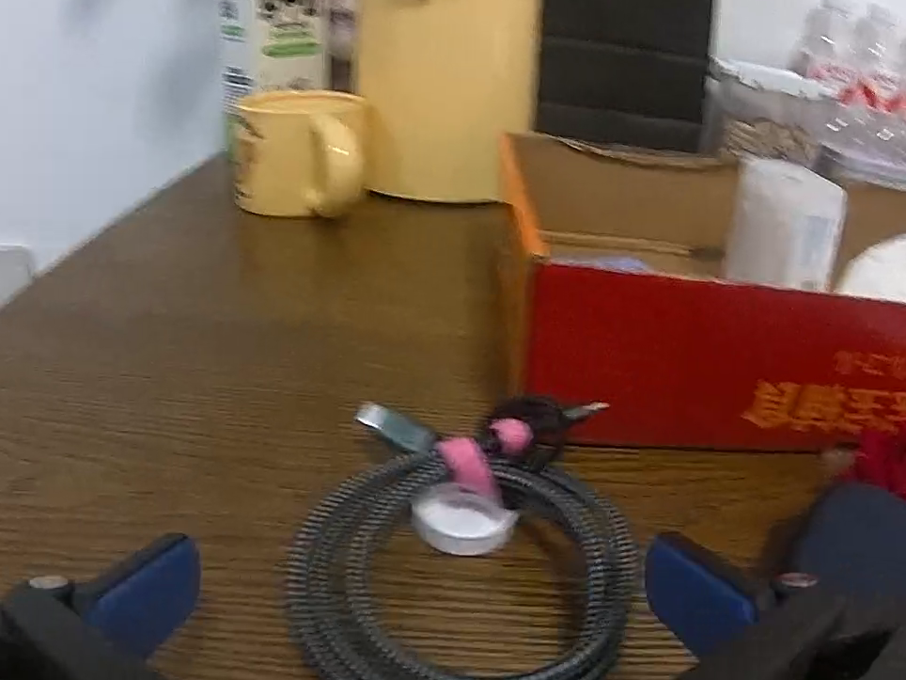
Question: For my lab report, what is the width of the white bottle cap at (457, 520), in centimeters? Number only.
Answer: 2.1

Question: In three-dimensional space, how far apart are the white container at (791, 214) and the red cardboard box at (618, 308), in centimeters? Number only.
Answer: 16.6

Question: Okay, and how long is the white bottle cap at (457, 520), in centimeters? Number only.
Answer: 3.1

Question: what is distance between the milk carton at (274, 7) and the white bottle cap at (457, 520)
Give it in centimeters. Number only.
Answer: 49.1

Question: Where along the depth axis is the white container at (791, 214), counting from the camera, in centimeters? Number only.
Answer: 32.0

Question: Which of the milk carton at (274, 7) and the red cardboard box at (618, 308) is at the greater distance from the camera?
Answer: milk carton

